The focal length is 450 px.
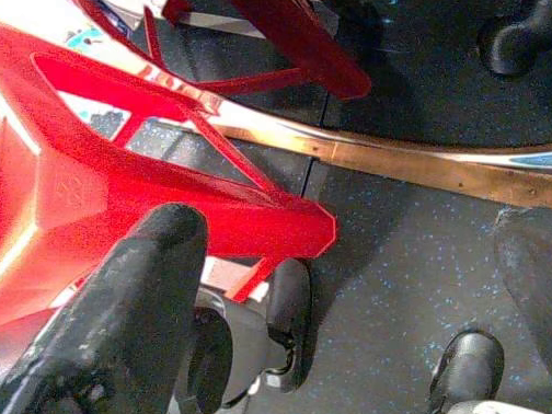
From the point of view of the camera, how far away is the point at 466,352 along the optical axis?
0.569 meters

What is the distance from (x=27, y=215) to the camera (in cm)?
31.0

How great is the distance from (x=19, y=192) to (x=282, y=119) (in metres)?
0.416

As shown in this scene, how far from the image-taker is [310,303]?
66.3cm

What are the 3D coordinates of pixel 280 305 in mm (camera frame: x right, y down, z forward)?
(8, 141, 649)

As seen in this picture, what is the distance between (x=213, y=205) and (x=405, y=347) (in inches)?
13.84

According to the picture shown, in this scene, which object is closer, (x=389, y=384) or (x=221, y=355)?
(x=221, y=355)

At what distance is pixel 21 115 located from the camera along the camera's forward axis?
334mm

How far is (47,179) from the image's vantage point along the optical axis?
31.1cm

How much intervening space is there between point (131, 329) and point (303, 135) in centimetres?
70.3

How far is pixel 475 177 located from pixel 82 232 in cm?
55.3

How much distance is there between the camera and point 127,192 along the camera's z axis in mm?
347

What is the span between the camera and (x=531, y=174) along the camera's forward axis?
631 mm

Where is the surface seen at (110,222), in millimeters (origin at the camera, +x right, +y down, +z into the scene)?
(-126, 12, 341)

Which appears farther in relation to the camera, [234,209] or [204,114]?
[204,114]

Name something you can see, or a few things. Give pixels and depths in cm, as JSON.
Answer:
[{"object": "dark floor", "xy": [393, 257], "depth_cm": 63.0}]

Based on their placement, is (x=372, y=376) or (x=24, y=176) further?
(x=372, y=376)

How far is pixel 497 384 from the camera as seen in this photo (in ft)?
1.844
